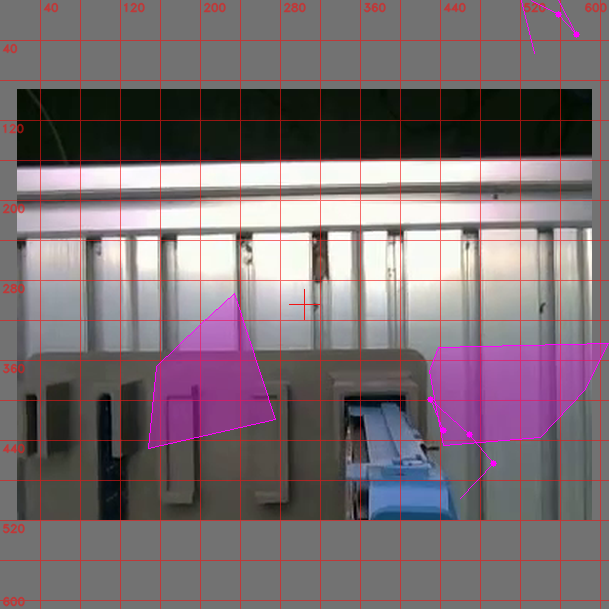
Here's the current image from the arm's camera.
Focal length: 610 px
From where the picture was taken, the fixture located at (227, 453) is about 31.2 centimeters away.
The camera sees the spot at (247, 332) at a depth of 32.6 centimeters.
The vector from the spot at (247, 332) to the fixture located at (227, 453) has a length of 6.3 centimeters.
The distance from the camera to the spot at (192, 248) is 32.7 centimeters.
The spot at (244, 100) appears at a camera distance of 118.0 centimeters.
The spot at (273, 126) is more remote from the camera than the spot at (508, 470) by 86.4 centimeters.
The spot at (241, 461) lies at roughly 31.2 centimeters from the camera.
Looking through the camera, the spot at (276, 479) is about 30.3 centimeters away.
